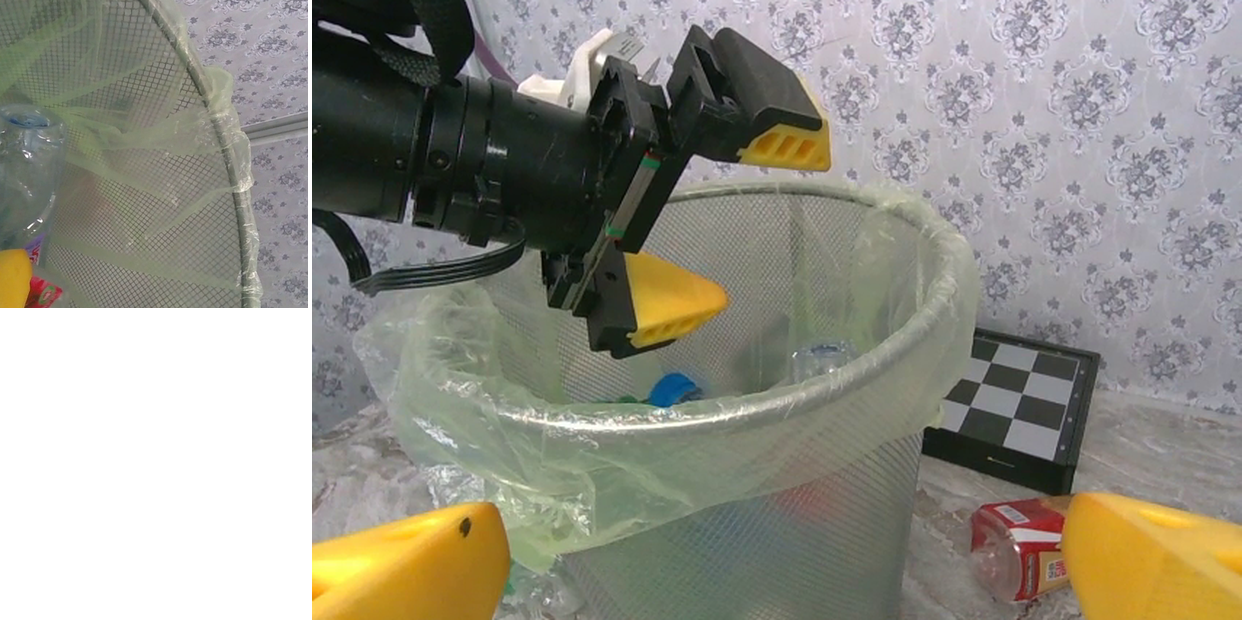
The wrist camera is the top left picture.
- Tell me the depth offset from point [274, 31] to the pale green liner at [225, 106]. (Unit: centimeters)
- Roughly -30.0 cm
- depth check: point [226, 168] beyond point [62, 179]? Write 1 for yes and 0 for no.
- 0
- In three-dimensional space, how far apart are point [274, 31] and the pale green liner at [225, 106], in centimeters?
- Roughly 38.0 cm
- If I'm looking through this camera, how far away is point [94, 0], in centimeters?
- Roughly 12.9 cm
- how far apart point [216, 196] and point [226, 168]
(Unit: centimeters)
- Roughly 1.8 cm
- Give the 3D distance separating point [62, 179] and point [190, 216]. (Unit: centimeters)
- Roughly 11.1 cm
